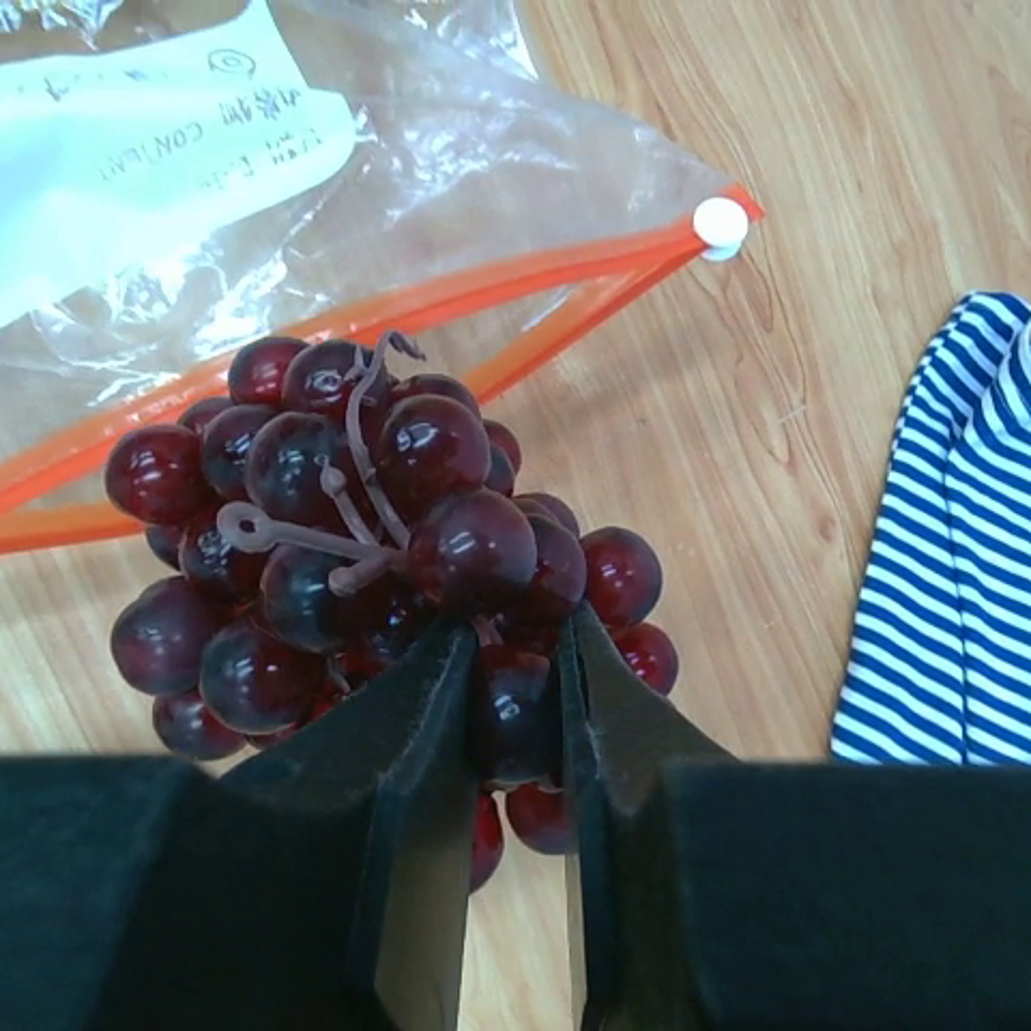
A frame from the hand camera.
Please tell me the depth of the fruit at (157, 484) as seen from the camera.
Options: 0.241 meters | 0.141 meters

0.141 meters

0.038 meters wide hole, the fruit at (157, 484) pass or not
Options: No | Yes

Yes

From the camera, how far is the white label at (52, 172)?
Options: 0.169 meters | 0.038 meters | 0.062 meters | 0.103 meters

0.169 meters

